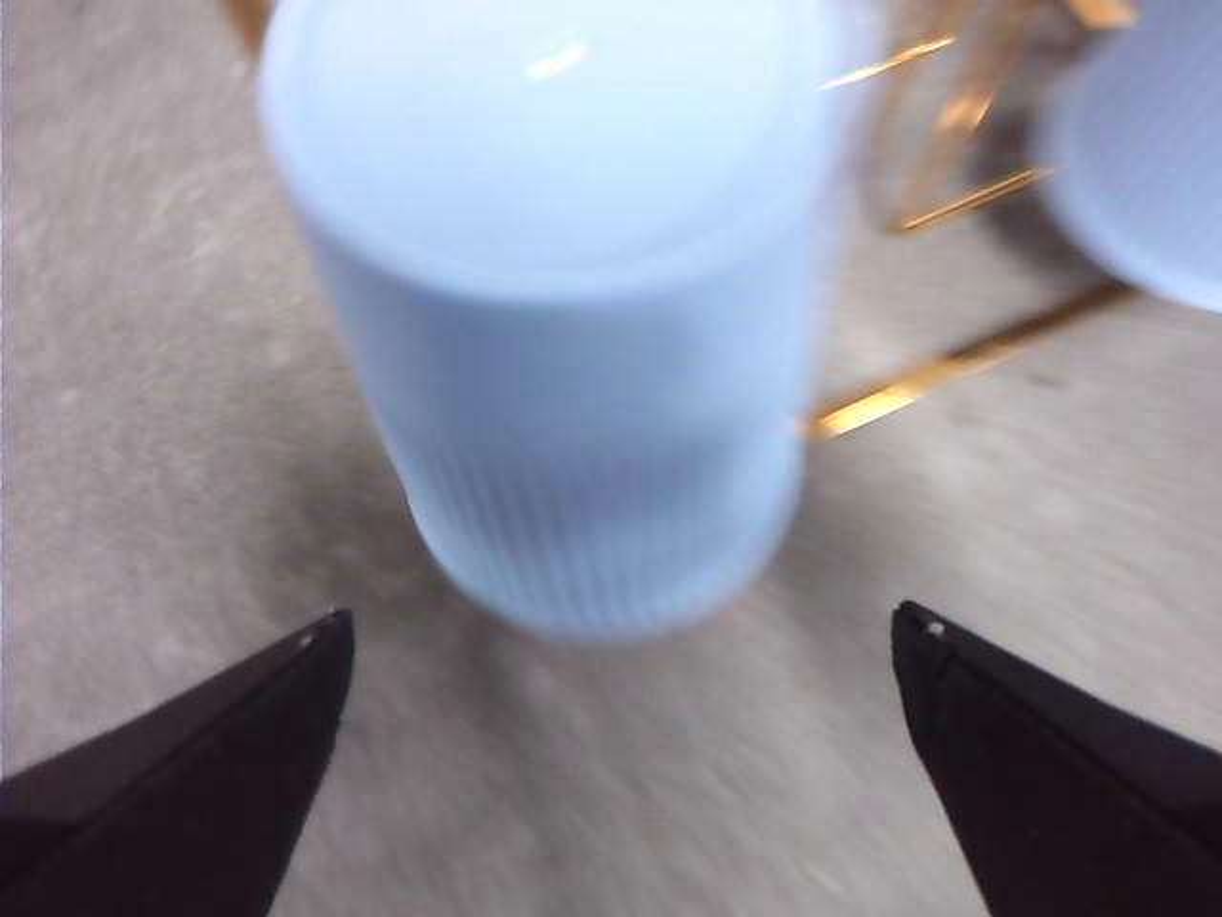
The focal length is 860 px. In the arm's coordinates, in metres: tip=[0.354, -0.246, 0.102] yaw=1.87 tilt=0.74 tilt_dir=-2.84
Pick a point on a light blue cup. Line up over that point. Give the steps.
Light blue cup: at (566, 205)
Where the gripper would land: (628, 702)
Gap right in the image ≈ -0.004 m
Gap up in the image ≈ 0.030 m
Image right, in the arm's axes = (cos(yaw), sin(yaw)) = (cos(1.87), sin(1.87)) = (-0.295, 0.956)
Image up, in the arm's axes = (-sin(yaw), cos(yaw)) = (-0.956, -0.295)
Move = gap right × image right + gap up × image up = -0.004 × (-0.295, 0.956) + 0.030 × (-0.956, -0.295) = (-0.027, -0.013) m
New position = tip + move = (0.354, -0.246) + (-0.027, -0.013) = (0.327, -0.259) m
Distance to move = √((-0.027)² + (-0.013)²) = 0.030 m
Lined up already (within 0.02 m)? 0.030 ≥ 0.02, so no
